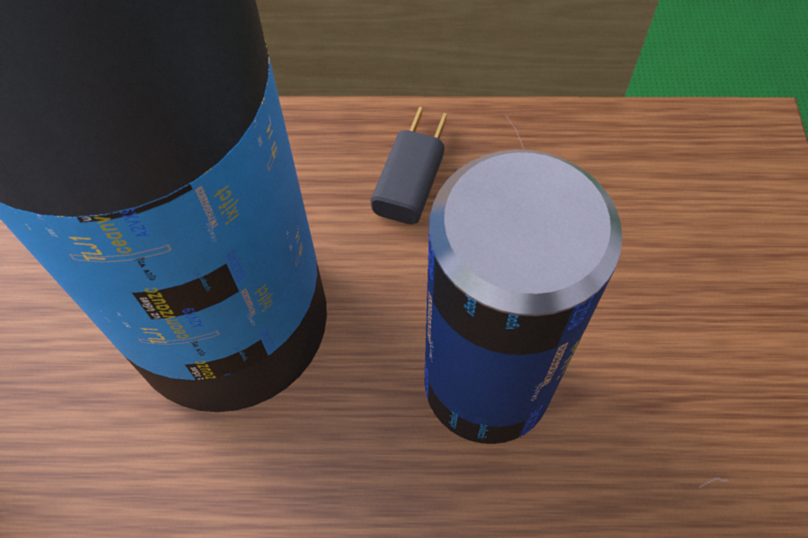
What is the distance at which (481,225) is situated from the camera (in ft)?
0.685

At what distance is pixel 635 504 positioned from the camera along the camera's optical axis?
304 mm

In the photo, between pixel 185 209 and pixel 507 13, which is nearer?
pixel 185 209

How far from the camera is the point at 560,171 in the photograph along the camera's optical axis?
0.711 ft

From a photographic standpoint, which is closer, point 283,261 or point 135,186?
point 135,186

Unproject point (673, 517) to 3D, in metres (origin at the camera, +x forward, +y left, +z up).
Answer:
(0.301, -0.105, -0.097)

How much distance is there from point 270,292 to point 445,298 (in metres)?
0.071

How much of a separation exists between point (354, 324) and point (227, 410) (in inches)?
2.57

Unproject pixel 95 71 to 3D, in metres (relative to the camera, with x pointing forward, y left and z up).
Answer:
(0.150, 0.060, 0.038)

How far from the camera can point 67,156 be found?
16.7cm

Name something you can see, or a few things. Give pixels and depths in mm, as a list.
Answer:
- plug (408,174): 359 mm

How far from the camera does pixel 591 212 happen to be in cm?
21.0

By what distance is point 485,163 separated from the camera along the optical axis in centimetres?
21.8

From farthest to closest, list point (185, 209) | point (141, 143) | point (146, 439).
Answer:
point (146, 439)
point (185, 209)
point (141, 143)

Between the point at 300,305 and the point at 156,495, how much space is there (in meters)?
0.099

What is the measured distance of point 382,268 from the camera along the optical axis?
355 mm

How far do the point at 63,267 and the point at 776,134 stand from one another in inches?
13.30

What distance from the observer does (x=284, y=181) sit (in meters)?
0.236
